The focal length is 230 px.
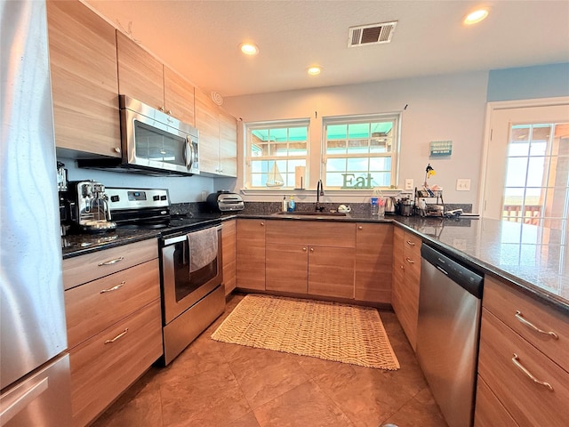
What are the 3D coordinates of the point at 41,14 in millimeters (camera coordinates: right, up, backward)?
(-648, 529, -617)

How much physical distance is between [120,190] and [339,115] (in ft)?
7.74

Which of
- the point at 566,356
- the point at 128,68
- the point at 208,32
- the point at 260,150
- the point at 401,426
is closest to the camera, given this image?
the point at 566,356

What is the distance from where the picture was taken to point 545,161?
2312mm

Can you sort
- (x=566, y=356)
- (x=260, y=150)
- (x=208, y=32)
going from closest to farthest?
(x=566, y=356) → (x=208, y=32) → (x=260, y=150)

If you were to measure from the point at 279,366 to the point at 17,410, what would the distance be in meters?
1.22

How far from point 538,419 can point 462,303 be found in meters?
0.39

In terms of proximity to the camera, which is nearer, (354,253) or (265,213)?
(354,253)

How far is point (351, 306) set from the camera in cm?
231

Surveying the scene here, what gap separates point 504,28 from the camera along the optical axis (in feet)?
5.72

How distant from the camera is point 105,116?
4.38 feet

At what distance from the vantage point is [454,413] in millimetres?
1013

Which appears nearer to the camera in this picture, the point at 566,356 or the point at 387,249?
the point at 566,356

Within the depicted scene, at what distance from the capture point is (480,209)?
2.49 metres

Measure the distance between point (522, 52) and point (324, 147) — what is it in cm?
189

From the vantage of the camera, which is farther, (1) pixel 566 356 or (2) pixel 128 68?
(2) pixel 128 68

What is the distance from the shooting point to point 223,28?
1.75 meters

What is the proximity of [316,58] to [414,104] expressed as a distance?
4.08 feet

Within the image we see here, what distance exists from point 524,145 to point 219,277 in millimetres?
3306

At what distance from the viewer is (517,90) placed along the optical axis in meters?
2.32

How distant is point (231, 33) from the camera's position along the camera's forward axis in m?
1.81

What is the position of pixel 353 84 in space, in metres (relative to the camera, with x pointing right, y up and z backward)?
(0.79, 1.49, -2.67)

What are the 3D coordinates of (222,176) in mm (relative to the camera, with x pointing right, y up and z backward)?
(-800, 477, -2998)
